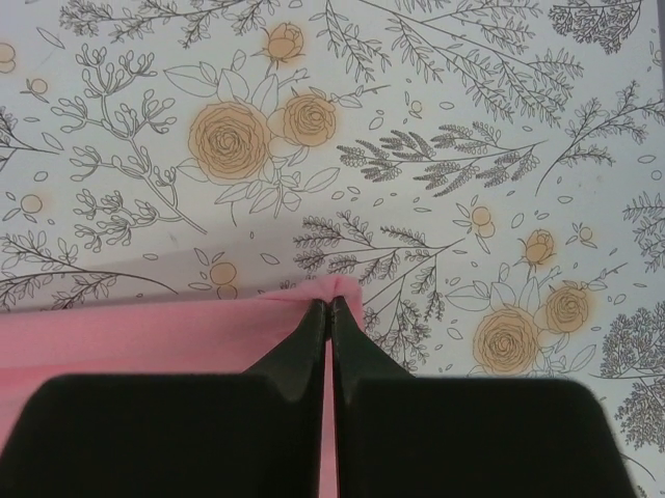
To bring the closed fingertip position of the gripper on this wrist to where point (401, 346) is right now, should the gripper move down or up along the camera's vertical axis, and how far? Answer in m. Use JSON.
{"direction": "down", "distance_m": 0.030}

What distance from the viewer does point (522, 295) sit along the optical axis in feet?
0.735

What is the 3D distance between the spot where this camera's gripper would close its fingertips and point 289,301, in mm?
55

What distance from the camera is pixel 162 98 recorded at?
0.639 feet

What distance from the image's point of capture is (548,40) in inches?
8.63

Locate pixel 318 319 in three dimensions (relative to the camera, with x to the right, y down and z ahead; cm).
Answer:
(-0.4, 1.9, 11.8)

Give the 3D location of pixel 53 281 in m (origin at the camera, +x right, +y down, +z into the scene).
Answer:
(-0.133, 0.013, 0.192)

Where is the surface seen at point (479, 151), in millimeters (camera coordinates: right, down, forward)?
(78, -54, 217)

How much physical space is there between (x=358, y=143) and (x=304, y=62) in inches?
1.90

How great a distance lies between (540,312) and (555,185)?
71 millimetres

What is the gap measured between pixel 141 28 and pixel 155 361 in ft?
0.526

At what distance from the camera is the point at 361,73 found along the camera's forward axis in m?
0.207

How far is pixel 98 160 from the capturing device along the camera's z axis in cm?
19.2

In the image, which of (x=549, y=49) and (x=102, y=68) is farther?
(x=549, y=49)

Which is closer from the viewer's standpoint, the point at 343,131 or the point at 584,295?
the point at 343,131

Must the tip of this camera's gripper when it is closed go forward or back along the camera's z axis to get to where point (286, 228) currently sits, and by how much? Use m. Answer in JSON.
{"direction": "forward", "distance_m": 0.056}

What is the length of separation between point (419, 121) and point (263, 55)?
85 mm

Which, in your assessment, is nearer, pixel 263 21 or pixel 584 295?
pixel 263 21

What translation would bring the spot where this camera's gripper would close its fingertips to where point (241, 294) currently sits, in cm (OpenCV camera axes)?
(-4.4, 0.1, 5.5)

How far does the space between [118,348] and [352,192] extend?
0.138 m

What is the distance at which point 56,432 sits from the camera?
0.031m

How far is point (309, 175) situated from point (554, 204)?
0.136m

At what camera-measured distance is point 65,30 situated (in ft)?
0.616

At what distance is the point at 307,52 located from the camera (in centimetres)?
20.3

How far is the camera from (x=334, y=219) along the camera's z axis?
0.208 meters
